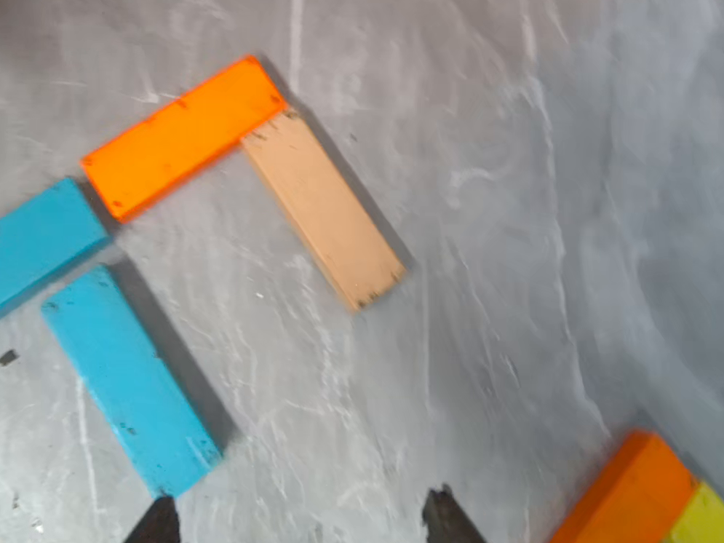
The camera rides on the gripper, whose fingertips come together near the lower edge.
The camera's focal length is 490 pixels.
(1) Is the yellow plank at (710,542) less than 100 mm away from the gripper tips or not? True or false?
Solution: False.
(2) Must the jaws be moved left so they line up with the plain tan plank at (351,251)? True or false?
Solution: False.
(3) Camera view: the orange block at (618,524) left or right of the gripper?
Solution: Right.
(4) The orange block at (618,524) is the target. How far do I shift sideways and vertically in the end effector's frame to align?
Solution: Right 135 mm / down 108 mm.
